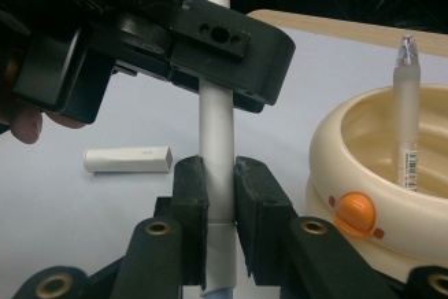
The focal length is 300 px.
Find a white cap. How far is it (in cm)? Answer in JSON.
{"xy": [128, 159], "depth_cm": 29.1}
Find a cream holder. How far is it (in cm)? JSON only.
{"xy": [422, 206], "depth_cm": 11.2}
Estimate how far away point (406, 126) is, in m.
0.15
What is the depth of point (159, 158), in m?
0.28
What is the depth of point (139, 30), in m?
0.09
